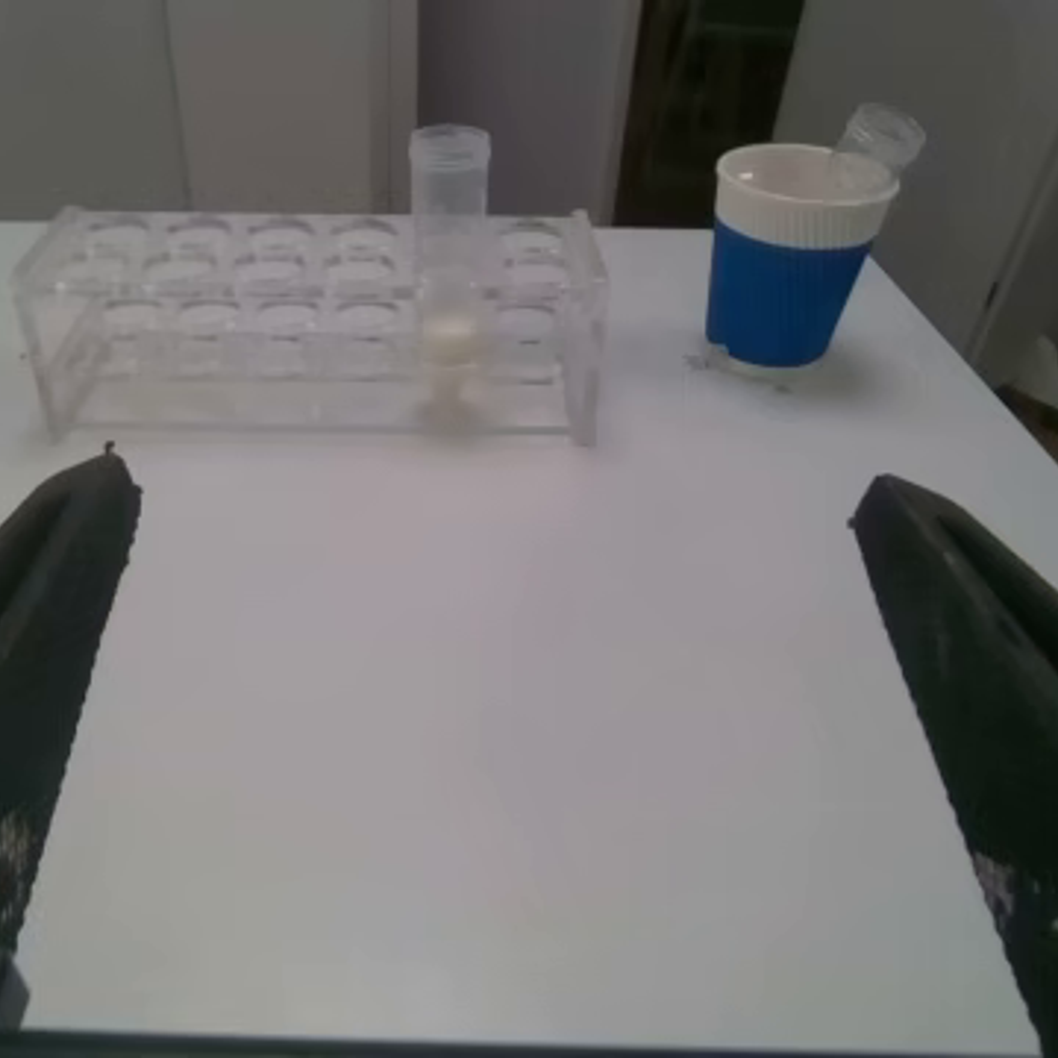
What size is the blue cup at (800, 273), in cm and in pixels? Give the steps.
True size ≈ 10.2 cm
Endpoints: (793, 367), (810, 148)
Size in pixels = sqrt((810 - 793)^2 + (367 - 148)^2) = 220 px
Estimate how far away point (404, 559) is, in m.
0.355
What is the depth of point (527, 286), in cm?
38.4
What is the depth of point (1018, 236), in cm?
144.3
